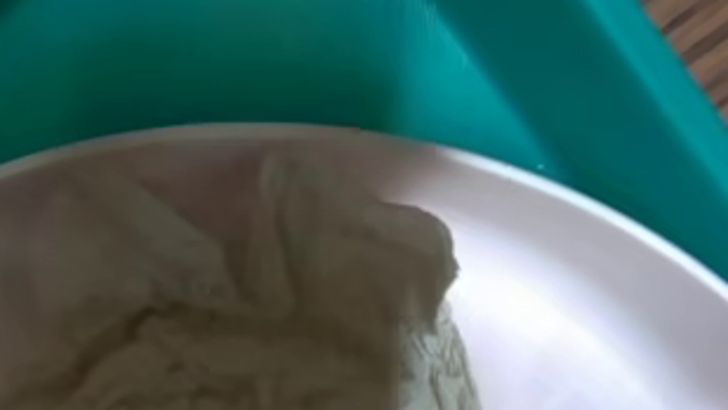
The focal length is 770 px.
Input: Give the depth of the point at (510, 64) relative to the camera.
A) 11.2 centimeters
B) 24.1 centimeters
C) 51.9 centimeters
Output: A)
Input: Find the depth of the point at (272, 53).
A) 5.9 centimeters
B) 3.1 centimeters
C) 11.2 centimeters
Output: C)
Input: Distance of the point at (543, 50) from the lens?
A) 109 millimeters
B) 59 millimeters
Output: A)
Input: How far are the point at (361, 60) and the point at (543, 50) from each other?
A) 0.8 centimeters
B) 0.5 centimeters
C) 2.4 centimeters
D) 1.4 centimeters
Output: C)
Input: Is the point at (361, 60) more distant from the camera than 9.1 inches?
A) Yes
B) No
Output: B)
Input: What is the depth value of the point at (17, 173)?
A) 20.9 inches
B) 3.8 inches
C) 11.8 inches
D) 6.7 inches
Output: B)
